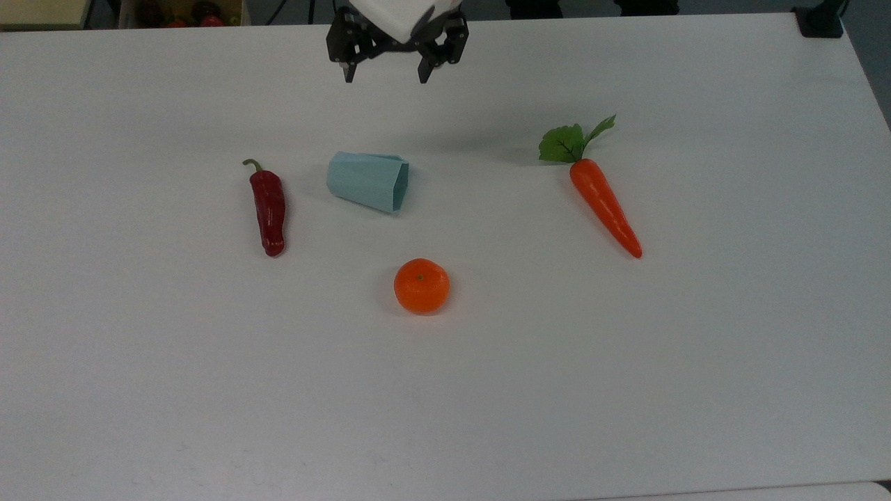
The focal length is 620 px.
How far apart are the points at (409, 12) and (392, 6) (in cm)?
1.5
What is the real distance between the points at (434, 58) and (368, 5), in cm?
18.2
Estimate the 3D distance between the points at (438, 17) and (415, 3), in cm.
6.8
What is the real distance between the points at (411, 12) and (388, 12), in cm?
2.1
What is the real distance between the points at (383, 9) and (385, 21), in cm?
1.0
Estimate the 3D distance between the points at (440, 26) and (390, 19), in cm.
10.5
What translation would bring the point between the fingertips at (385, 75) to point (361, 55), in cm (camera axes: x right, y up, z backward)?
-2.0, 0.3, 6.8
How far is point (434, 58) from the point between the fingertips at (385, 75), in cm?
7.1
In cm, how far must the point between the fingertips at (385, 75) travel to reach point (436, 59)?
7.2
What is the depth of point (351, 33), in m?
0.644
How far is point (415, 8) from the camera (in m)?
0.548
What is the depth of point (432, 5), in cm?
55.6
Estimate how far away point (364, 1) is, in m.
0.543
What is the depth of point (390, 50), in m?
0.674
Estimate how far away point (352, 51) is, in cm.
69.3
